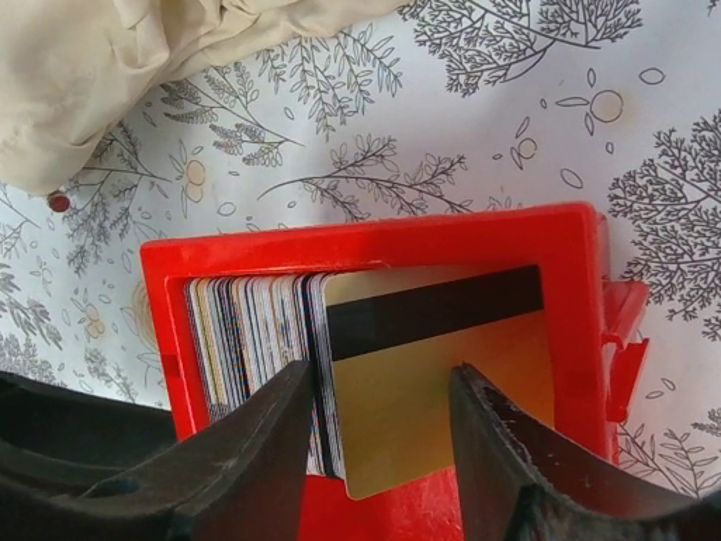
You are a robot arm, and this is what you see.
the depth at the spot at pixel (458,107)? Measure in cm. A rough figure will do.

approximately 20 centimetres

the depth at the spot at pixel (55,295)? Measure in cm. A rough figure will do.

approximately 33 centimetres

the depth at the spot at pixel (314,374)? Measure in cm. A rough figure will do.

approximately 15 centimetres

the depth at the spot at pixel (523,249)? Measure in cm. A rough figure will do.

approximately 12 centimetres

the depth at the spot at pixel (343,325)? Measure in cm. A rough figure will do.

approximately 14 centimetres

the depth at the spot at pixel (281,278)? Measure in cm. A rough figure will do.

approximately 15 centimetres

